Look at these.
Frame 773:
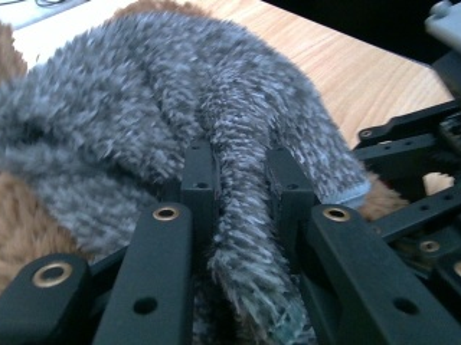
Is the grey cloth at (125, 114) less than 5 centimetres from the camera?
no
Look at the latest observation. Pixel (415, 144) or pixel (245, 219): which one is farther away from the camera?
pixel (415, 144)
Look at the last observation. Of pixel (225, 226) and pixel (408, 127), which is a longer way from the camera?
pixel (408, 127)
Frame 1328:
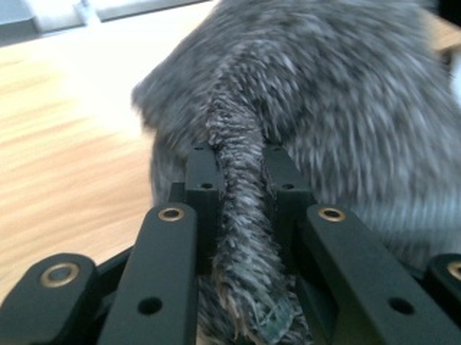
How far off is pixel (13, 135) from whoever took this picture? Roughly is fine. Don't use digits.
twenty-eight centimetres
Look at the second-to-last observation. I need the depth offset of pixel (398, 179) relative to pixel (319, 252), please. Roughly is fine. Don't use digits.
eleven centimetres
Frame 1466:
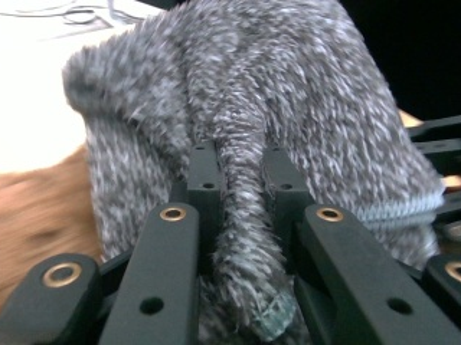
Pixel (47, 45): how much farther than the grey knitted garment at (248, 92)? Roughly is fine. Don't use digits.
twenty-seven centimetres
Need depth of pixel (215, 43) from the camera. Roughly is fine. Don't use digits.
fourteen centimetres
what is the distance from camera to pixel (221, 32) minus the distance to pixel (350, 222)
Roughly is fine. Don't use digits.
seven centimetres
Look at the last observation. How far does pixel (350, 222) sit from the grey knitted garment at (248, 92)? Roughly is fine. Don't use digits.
seven centimetres
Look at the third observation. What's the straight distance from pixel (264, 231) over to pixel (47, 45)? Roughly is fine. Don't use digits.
forty-four centimetres
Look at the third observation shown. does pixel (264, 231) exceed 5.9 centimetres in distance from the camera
yes
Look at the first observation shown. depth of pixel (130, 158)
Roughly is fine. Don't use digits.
ten centimetres
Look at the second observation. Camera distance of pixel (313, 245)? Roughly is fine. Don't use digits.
seven centimetres
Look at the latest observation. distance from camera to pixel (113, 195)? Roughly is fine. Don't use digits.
twelve centimetres
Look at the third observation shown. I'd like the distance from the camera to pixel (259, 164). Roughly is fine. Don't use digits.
ten centimetres
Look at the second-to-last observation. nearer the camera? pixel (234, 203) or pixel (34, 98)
pixel (234, 203)
